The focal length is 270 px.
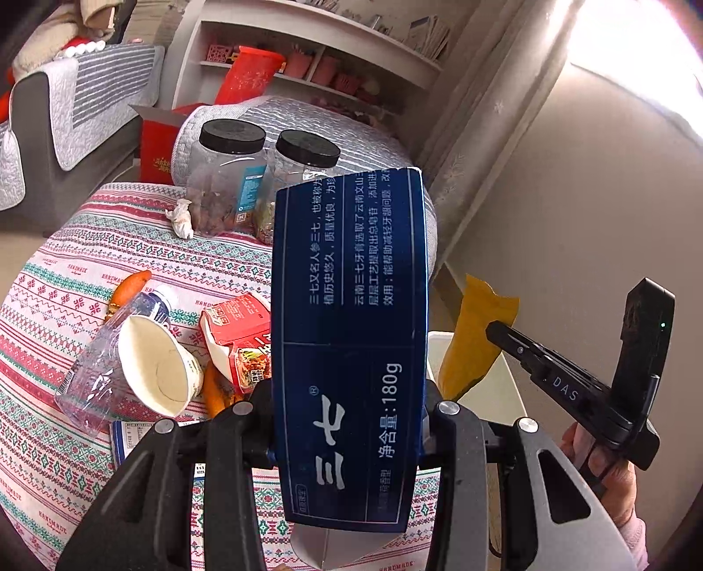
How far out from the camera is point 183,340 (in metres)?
0.258

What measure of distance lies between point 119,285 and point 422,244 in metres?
0.326

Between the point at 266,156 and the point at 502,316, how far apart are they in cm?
34.9

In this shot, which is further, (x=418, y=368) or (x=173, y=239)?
(x=173, y=239)

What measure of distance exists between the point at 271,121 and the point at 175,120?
321 mm

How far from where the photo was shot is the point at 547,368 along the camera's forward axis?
0.440 feet

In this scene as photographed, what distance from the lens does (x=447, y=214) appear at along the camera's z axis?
72.7 cm

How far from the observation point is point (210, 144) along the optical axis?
27.3cm

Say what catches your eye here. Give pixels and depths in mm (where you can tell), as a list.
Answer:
- plastic bottle [110, 356]
- crumpled tissue [181, 218]: 329 mm
- dark blue toothpaste box [352, 334]: 71 mm

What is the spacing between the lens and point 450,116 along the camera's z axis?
0.622 meters

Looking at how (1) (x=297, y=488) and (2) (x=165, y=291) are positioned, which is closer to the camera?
(1) (x=297, y=488)

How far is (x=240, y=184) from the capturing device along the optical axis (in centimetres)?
33.2

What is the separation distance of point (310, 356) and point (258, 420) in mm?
32

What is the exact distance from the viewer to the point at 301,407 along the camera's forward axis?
2.85 inches

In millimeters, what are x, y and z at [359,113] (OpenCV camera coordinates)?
(54, -745, 968)

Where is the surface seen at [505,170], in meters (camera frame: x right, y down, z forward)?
(0.555, -0.420, 0.762)

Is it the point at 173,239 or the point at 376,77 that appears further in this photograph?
the point at 376,77

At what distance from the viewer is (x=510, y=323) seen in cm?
19.7
